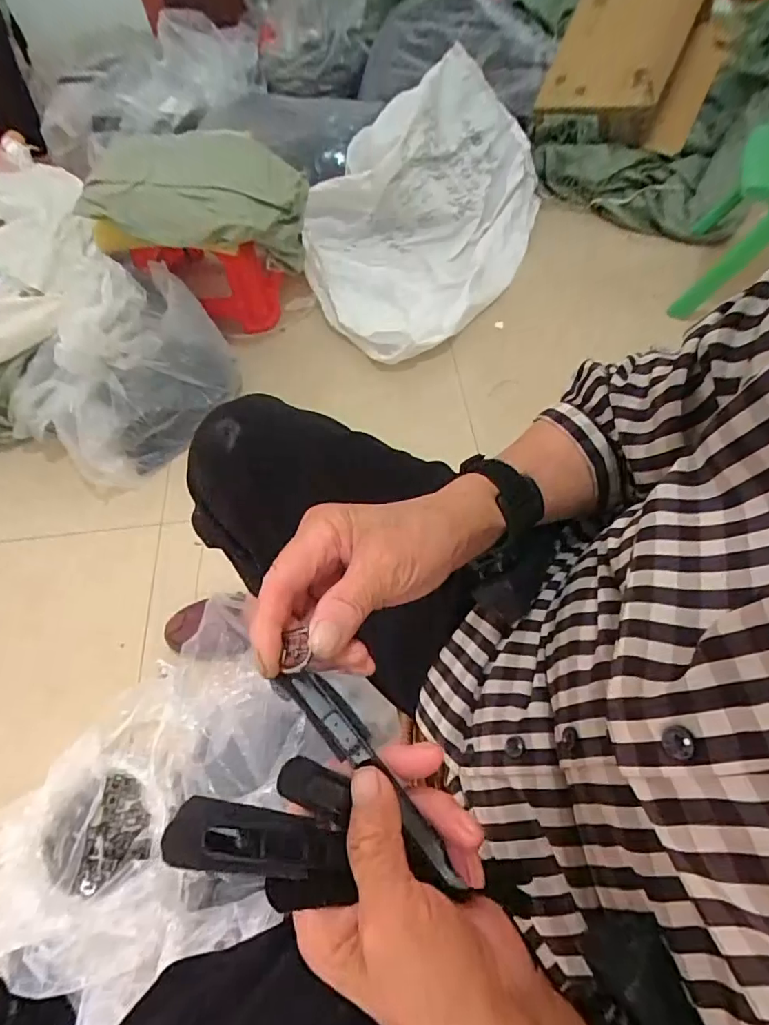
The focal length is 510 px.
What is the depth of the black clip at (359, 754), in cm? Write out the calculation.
Opposite edges: (295, 671), (462, 899)
True size ≈ 12.4 cm
Size in the image = √((462 - 295)² + (899 - 671)²) = 283 px
Distance = focal length × true size / size in the image = 510 × 12.4 / 283 = 22.3 cm
